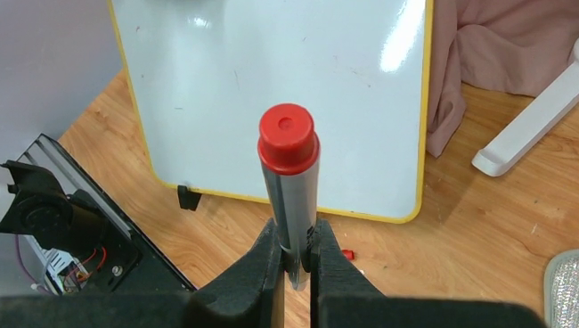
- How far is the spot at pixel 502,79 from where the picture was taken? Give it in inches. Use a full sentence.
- The camera is separated from the spot at pixel 502,79 by 17.1in.
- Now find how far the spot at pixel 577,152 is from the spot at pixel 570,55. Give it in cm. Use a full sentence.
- From the spot at pixel 570,55 to the spot at pixel 577,152 it is 11.4cm.
